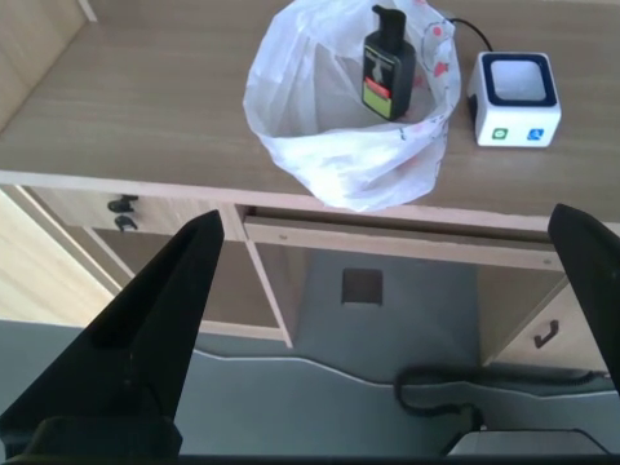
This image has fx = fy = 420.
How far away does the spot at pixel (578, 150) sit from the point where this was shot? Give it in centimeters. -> Depth: 52.4 cm.
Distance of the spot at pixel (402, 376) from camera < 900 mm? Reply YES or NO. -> NO.
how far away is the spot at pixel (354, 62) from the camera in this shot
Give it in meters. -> Somewhere near 0.632 m.
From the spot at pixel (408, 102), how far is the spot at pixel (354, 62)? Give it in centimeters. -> Roughly 13.1 cm in a straight line.
